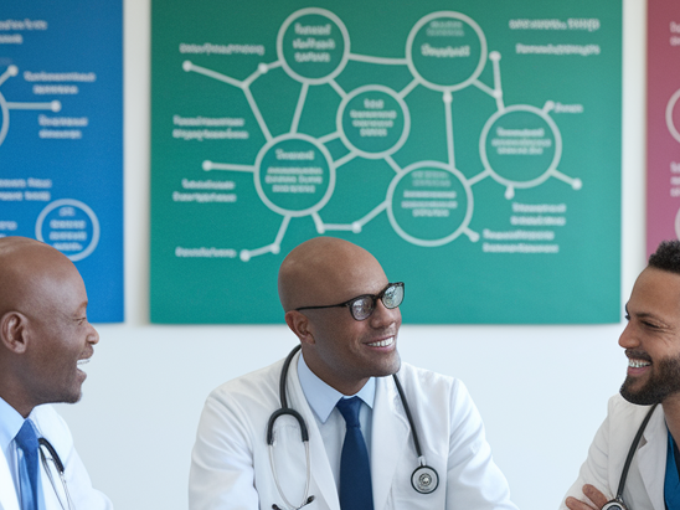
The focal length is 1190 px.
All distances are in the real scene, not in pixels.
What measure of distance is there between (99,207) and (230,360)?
2.12ft

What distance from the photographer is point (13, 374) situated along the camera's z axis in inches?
98.8

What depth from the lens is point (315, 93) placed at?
390 cm

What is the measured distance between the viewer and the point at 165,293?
3.85 metres

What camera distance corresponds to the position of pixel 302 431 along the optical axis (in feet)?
9.21

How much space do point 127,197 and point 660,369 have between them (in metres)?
1.93

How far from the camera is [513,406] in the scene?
3865 millimetres

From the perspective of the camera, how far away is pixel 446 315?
151 inches

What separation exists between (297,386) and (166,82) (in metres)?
1.40

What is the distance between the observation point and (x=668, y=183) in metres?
3.87

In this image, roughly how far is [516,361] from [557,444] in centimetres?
31

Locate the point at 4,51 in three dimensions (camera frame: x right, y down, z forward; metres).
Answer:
(-1.08, -0.65, 3.92)

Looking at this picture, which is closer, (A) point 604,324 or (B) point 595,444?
(B) point 595,444

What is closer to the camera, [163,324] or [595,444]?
[595,444]

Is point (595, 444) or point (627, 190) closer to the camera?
point (595, 444)

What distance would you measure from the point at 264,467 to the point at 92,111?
5.28ft

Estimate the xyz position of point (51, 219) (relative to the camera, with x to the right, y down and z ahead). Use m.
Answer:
(-0.93, -0.11, 3.86)

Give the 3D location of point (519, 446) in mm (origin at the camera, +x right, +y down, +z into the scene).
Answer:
(591, 629, 3873)

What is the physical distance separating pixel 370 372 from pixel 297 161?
1198mm

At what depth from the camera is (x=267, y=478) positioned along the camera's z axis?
109 inches

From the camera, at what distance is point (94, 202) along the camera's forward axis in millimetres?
3874
